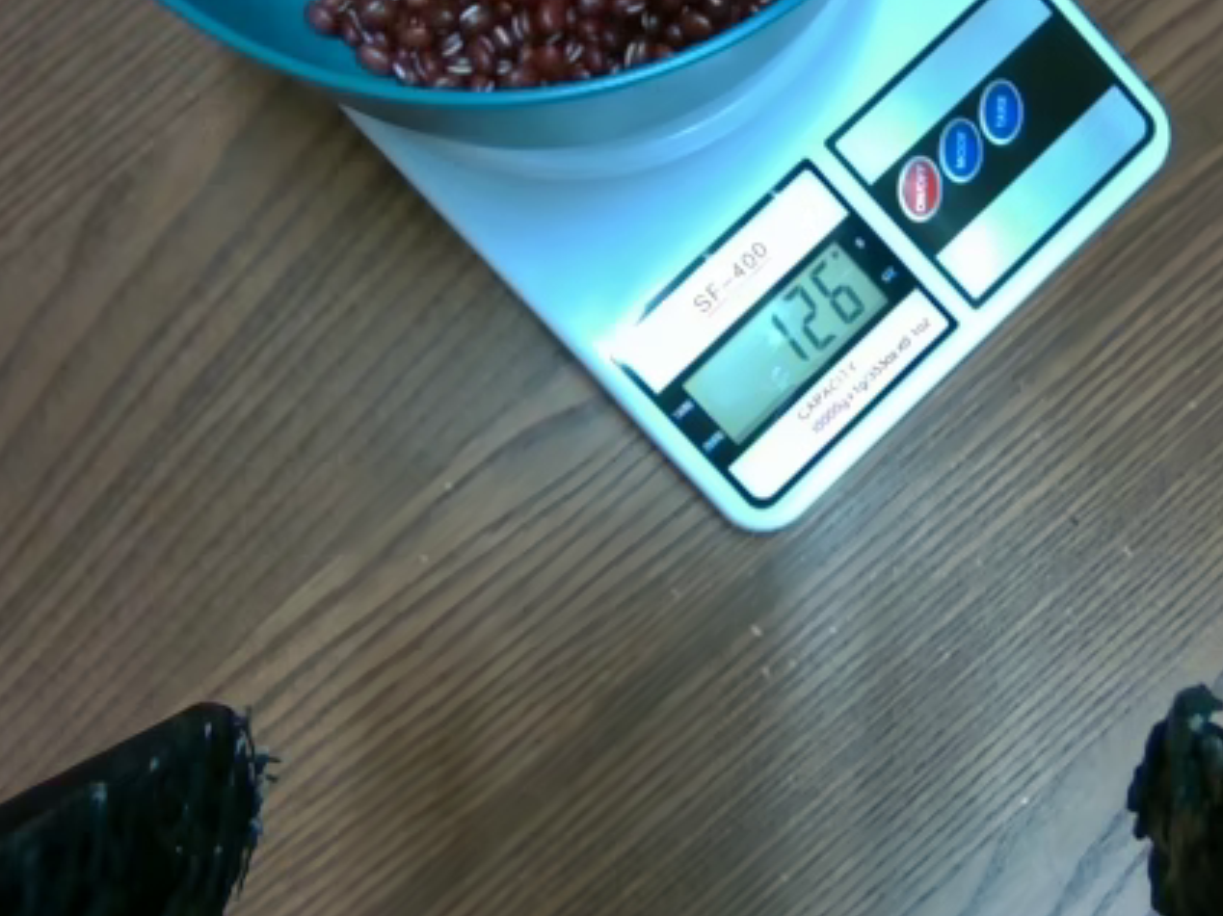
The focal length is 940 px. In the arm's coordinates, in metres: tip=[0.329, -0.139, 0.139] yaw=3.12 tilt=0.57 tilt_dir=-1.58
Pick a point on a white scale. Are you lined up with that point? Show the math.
White scale: pixel (770, 255)
Going straight down, the gripper lands at: (711, 627)
Gap right in the image ~ 0.013 m
Gap up in the image ~ 0.090 m
Image right, in the arm's axes = (cos(yaw), sin(yaw)) = (cos(3.12), sin(3.12)) = (-1.000, 0.022)
Image up, in the arm's axes = (-sin(yaw), cos(yaw)) = (-0.022, -1.000)
Move = gap right * image right + gap up * image up = 0.013 * (-1.000, 0.022) + 0.090 * (-0.022, -1.000) = (-0.015, -0.090) m
Target = tip + move = (0.329, -0.139) + (-0.015, -0.090) = (0.314, -0.229) m
Distance to move = sqrt((-0.015)**2 + (-0.090)**2) = 0.091 m
Lined up (within 0.02 m)? 0.091 >= 0.02, so no
